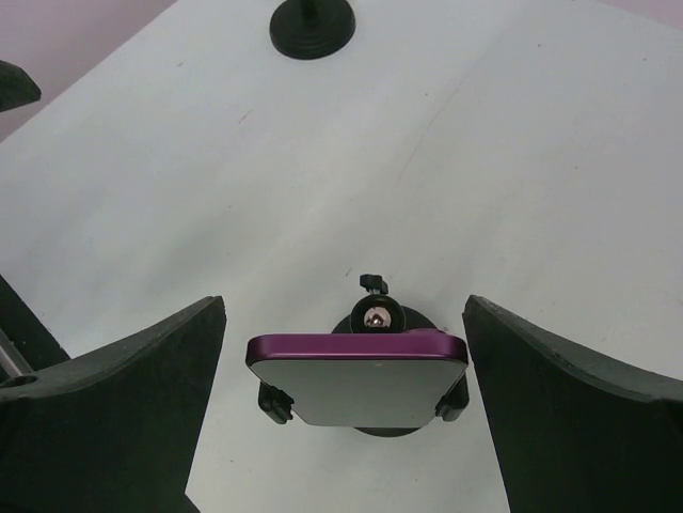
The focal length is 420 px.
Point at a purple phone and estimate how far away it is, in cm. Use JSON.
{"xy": [359, 379], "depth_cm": 14.6}
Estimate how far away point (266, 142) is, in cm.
48.0
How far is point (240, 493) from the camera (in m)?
0.341
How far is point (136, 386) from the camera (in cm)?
8.9
